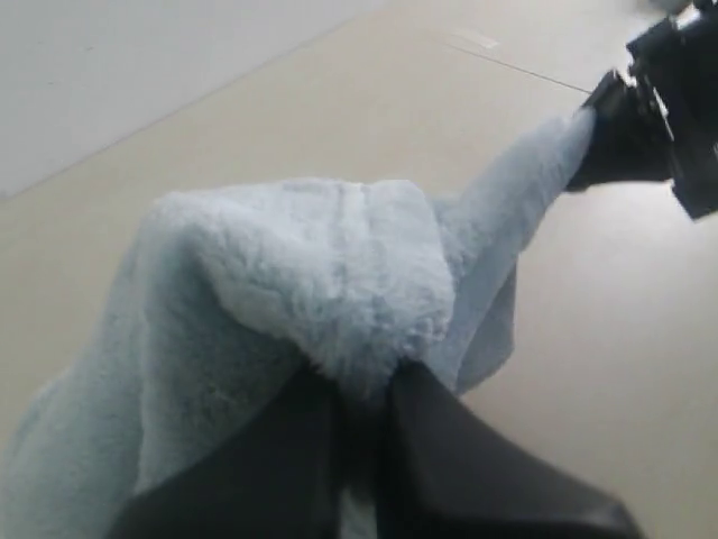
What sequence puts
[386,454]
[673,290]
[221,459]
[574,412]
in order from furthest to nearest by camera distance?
[673,290]
[574,412]
[386,454]
[221,459]

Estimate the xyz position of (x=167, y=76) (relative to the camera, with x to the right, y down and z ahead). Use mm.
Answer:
(-209, -185, 614)

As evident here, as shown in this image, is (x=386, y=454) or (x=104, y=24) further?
(x=104, y=24)

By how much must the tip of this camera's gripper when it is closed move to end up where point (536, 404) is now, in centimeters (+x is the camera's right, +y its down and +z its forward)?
(12.5, 8.1, 27.2)

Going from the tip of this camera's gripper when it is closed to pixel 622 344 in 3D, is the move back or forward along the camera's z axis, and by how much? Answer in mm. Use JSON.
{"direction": "forward", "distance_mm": 311}

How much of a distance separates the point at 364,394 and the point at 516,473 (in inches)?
1.58

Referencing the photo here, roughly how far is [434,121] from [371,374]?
58.4 centimetres

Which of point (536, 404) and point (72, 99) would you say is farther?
point (72, 99)

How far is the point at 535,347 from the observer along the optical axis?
1.396 feet

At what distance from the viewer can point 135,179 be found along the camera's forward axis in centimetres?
55.8

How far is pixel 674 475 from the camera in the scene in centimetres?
35.8

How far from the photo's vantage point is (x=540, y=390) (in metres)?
0.400

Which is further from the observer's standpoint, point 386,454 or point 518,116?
point 518,116

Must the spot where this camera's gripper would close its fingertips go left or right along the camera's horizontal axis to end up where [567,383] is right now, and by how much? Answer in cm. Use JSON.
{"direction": "right", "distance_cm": 15.1}

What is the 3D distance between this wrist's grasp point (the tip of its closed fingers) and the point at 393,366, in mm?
26

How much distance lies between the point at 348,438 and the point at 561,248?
0.444 metres

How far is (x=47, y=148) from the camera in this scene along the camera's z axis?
0.542 metres

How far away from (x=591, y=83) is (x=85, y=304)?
2.118ft

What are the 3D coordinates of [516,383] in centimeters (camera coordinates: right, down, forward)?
(11.6, 10.1, 40.3)

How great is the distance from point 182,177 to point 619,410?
43.9 centimetres

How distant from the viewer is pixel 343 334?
0.101 metres

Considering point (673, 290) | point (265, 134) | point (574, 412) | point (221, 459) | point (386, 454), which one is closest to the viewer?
point (221, 459)

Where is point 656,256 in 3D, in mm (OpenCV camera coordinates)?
(269, 11, 501)

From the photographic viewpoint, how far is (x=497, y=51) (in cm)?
78.6

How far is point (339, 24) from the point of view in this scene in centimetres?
81.2

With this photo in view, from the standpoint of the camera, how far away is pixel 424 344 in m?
0.104
